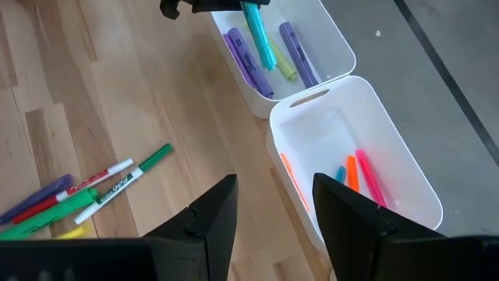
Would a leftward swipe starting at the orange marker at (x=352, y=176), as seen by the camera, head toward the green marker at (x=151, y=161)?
yes
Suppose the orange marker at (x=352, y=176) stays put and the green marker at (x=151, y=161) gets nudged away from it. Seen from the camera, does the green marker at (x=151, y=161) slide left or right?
left
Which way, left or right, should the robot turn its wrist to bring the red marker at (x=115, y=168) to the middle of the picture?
left
